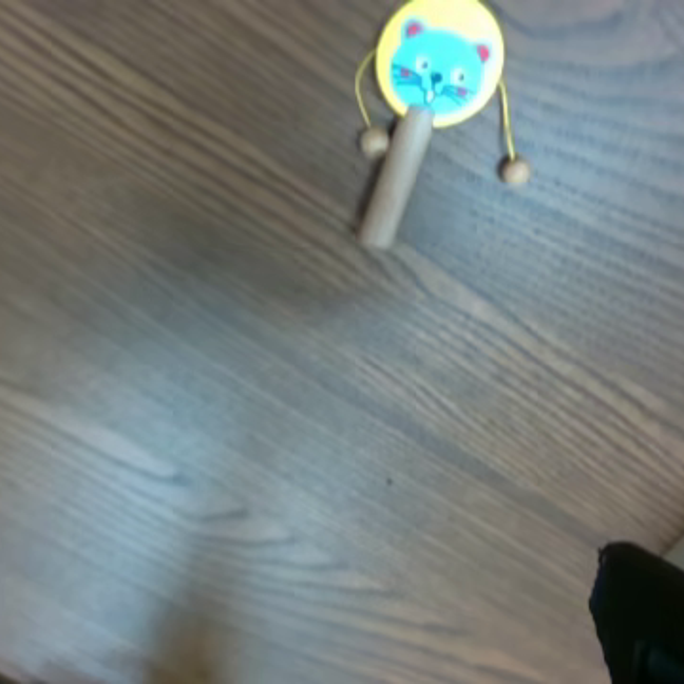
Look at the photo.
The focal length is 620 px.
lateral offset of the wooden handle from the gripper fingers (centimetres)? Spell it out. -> right: four centimetres
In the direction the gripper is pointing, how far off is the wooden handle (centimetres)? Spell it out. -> nineteen centimetres
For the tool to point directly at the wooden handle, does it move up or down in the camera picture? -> up
